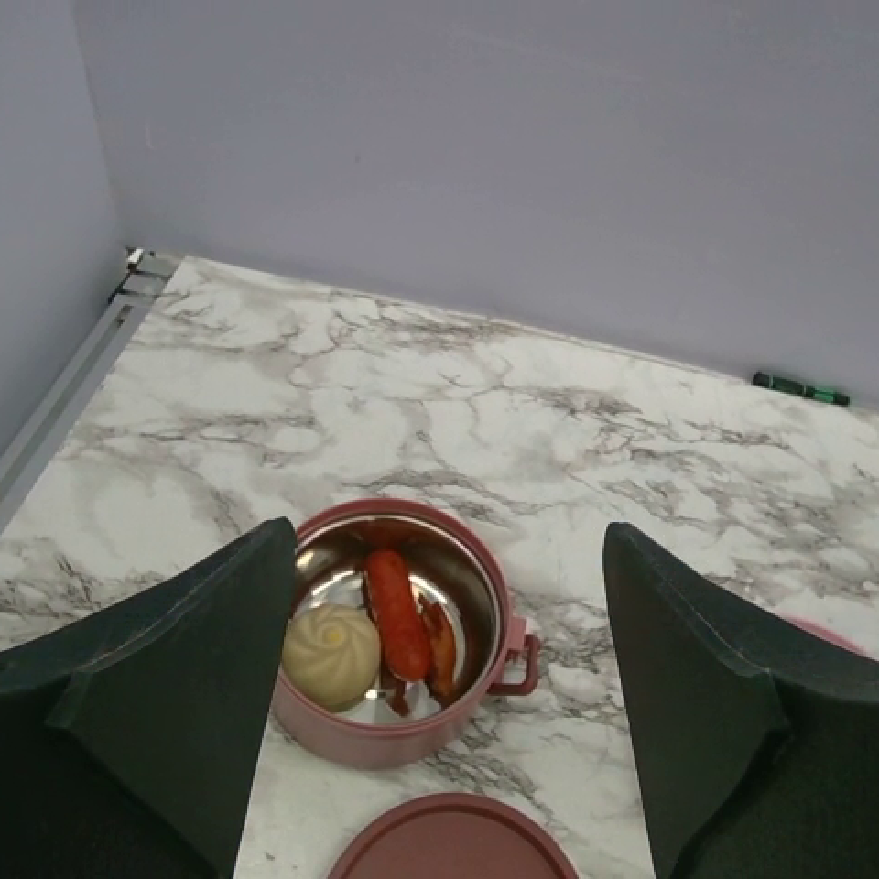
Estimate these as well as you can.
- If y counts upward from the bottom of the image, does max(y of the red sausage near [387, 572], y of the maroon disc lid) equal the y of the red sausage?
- Yes.
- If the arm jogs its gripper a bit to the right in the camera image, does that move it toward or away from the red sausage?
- Away from.
